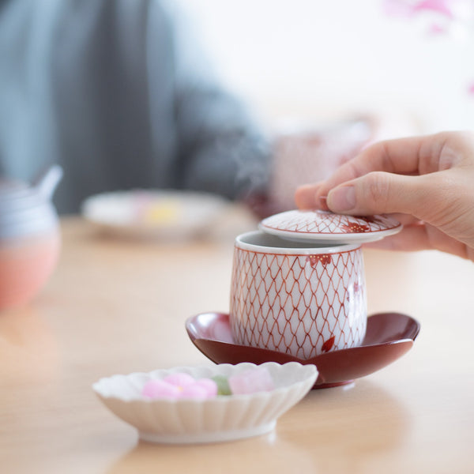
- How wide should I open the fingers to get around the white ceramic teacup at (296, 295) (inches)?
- around 3.2 in
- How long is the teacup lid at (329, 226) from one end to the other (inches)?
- around 3.2 in
